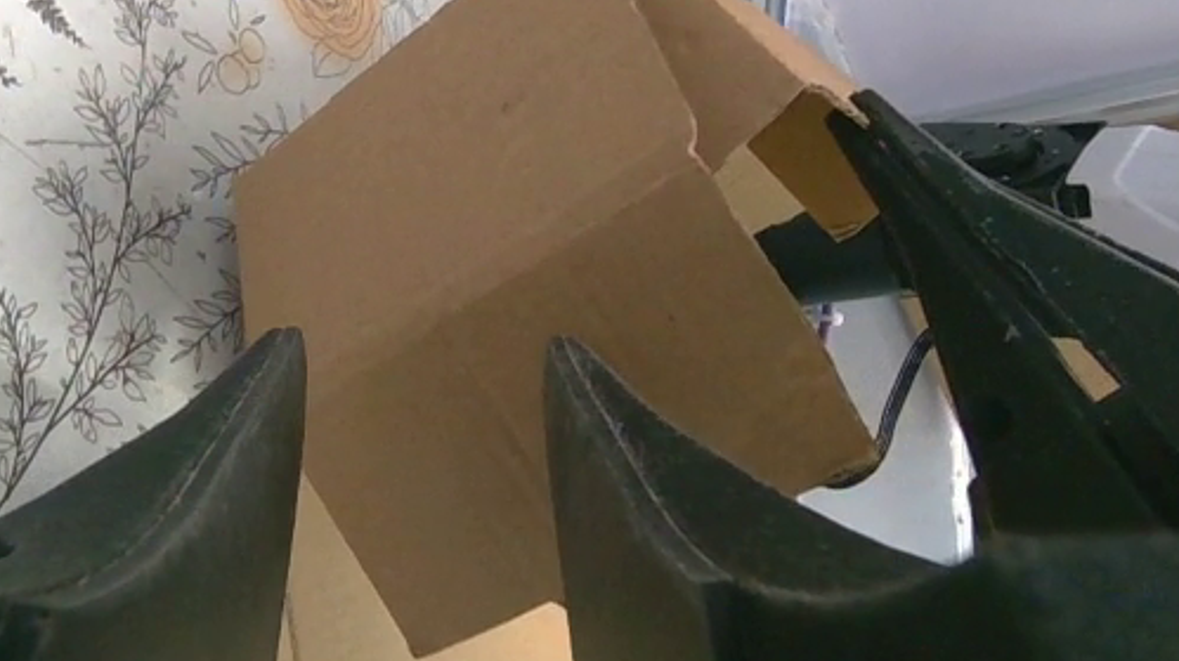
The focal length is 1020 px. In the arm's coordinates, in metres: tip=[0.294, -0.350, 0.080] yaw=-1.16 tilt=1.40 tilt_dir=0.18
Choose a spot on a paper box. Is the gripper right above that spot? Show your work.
Paper box: pixel (485, 213)
Spot straight below the gripper: (371, 365)
Gap right in the picture ~ 0.006 m
Gap up in the picture ~ 0.023 m
Picture right, in the arm's axes = (cos(yaw), sin(yaw)) = (cos(-1.16), sin(-1.16)) = (0.399, -0.917)
Picture up, in the arm's axes = (-sin(yaw), cos(yaw)) = (0.917, 0.399)
Move = gap right * picture right + gap up * picture up = 0.006 * (0.399, -0.917) + 0.023 * (0.917, 0.399) = (0.023, 0.004) m
Goal = tip + move = (0.294, -0.350) + (0.023, 0.004) = (0.317, -0.346) m
Length of the move = sqrt(0.023**2 + 0.004**2) = 0.023 m
Lined up (within 0.02 m)? 0.023 >= 0.02, so no
